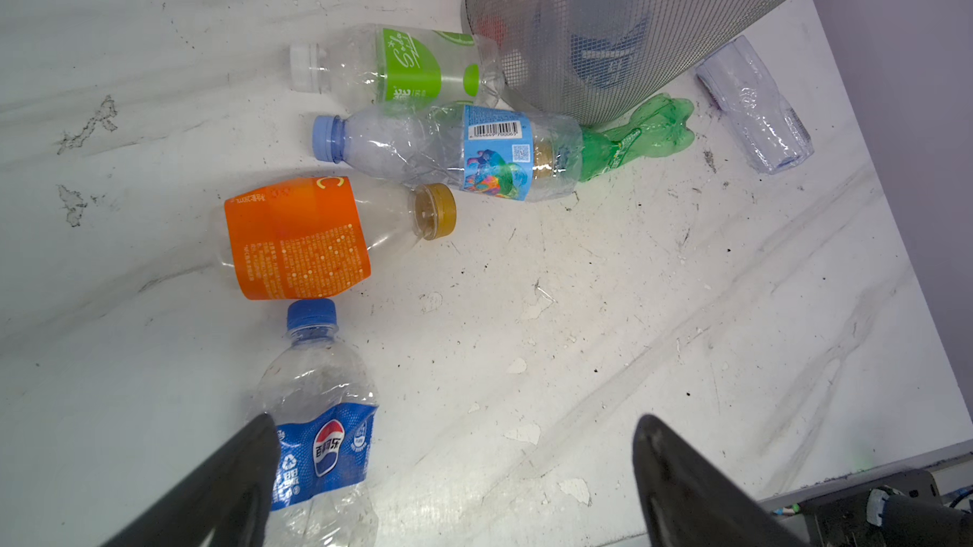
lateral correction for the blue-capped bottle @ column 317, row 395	left
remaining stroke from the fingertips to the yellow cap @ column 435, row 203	0.185 meters
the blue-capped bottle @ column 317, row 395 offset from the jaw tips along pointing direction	0.086 meters
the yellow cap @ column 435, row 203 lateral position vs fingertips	0.015 meters to the left
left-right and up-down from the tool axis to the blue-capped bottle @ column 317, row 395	0.080 meters to the left and 0.084 meters down
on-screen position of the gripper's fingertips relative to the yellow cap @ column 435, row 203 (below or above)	below
